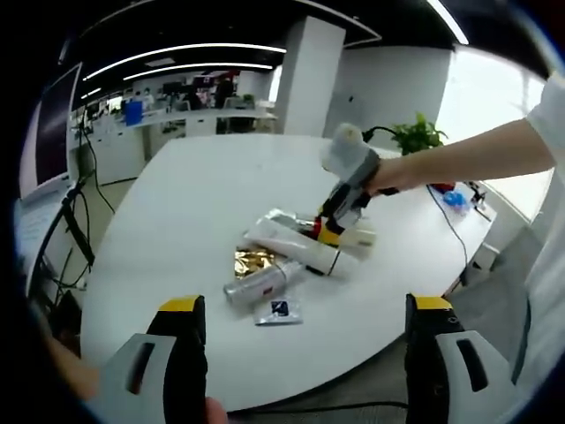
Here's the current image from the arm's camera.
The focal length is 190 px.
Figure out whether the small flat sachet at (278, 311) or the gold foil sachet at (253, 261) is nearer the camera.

When the gold foil sachet at (253, 261) and the small flat sachet at (278, 311) are compared by distance to the camera, the closer is the small flat sachet.

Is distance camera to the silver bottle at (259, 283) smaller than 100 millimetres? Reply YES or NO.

NO

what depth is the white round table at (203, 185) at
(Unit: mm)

The white round table at (203, 185) has a depth from the camera of 451 millimetres.

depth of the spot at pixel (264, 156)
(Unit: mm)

The distance between the lens and the spot at pixel (264, 156) is 708 millimetres.

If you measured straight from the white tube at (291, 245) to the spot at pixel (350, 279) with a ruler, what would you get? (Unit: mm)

The straight-line distance between the white tube at (291, 245) and the spot at pixel (350, 279) is 111 millimetres.

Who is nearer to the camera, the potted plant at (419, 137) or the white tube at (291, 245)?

In this photo, of the potted plant at (419, 137) and the white tube at (291, 245), the one closer to the camera is the white tube.

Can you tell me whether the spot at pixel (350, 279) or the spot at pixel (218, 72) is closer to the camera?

Of the spot at pixel (350, 279) and the spot at pixel (218, 72), nearest the camera position is the spot at pixel (350, 279).

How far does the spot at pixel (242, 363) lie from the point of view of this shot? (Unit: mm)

From the lens, the spot at pixel (242, 363) is about 156 millimetres away.

